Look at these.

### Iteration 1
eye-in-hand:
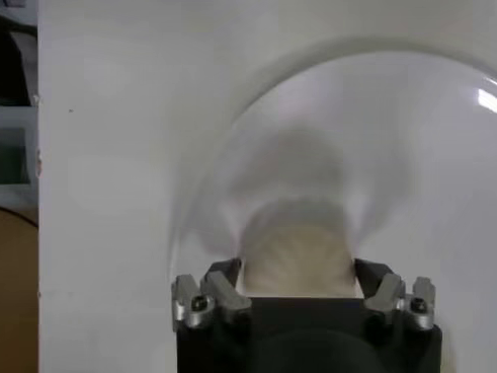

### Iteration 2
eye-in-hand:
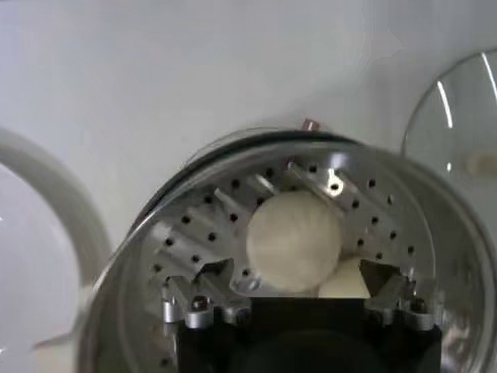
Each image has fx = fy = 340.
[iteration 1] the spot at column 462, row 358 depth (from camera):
9 in
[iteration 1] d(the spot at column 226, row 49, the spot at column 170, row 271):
7 in
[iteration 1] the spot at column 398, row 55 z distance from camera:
9 in
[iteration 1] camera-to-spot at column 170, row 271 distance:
10 in
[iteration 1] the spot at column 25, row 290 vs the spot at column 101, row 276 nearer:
the spot at column 101, row 276
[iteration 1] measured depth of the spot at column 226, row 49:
10 in
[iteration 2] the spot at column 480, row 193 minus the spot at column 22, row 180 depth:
4 in
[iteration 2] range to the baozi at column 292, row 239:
10 in
